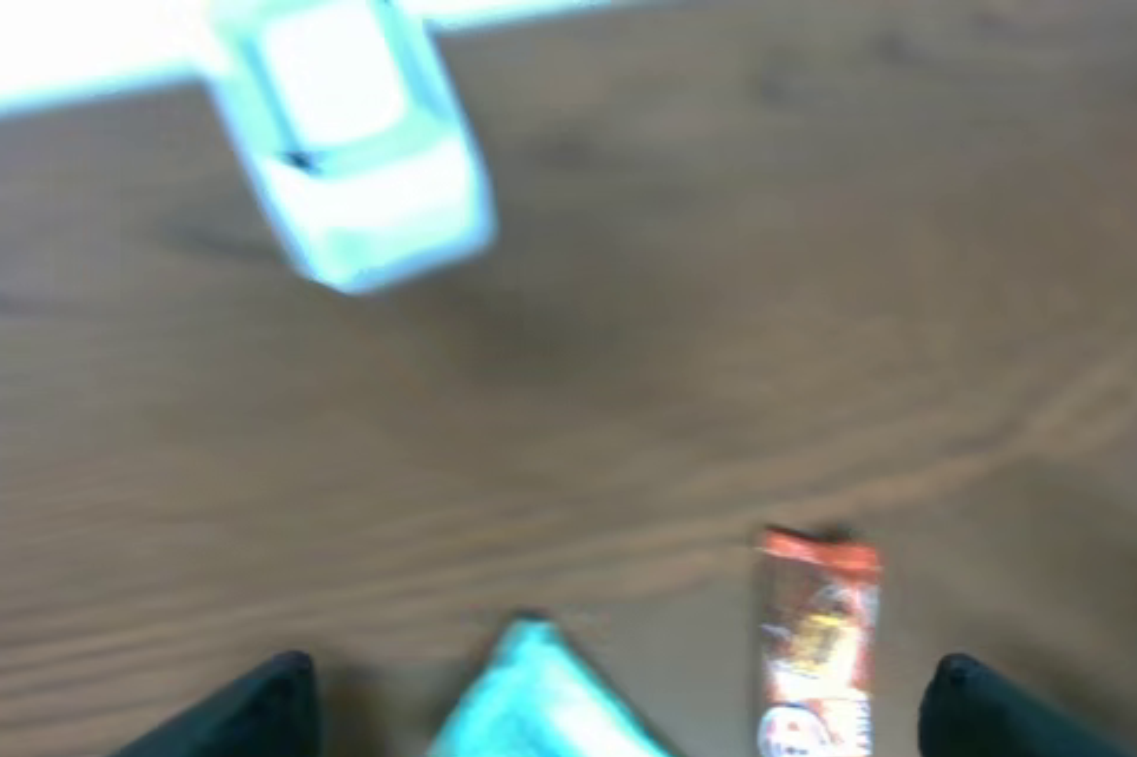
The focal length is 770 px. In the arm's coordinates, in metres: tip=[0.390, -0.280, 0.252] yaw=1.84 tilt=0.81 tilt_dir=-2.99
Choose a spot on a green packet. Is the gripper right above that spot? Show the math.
Green packet: pixel (546, 755)
Going straight down, the gripper lands at: (536, 700)
Error right in the picture ≈ 0.005 m
Error up in the picture ≈ -0.023 m
Picture right, in the arm's axes = (cos(yaw), sin(yaw)) = (cos(1.84), sin(1.84)) = (-0.266, 0.964)
Picture up, in the arm's axes = (-sin(yaw), cos(yaw)) = (-0.964, -0.266)
Move = error right · picture right + error up · picture up = 0.005 · (-0.266, 0.964) + (-0.023) · (-0.964, -0.266) = (0.021, 0.011) m
New position = tip + move = (0.390, -0.280) + (0.021, 0.011) = (0.411, -0.269) m
Distance to move = √(0.021² + 0.011²) = 0.024 m
Lined up (within 0.02 m)? 0.024 ≥ 0.02, so no
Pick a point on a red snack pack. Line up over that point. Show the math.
Red snack pack: pixel (817, 574)
Going straight down, the gripper lands at: (536, 700)
Error right in the picture ≈ 0.132 m
Error up in the picture ≈ 0.059 m
Picture right, in the arm's axes = (cos(yaw), sin(yaw)) = (cos(1.84), sin(1.84)) = (-0.266, 0.964)
Picture up, in the arm's axes = (-sin(yaw), cos(yaw)) = (-0.964, -0.266)
Move = error right · picture right + error up · picture up = 0.132 · (-0.266, 0.964) + 0.059 · (-0.964, -0.266) = (-0.092, 0.112) m
New position = tip + move = (0.390, -0.280) + (-0.092, 0.112) = (0.298, -0.168) m
Distance to move = √((-0.092)² + 0.112²) = 0.145 m
Already lined up (within 0.02 m)? 0.145 ≥ 0.02, so no
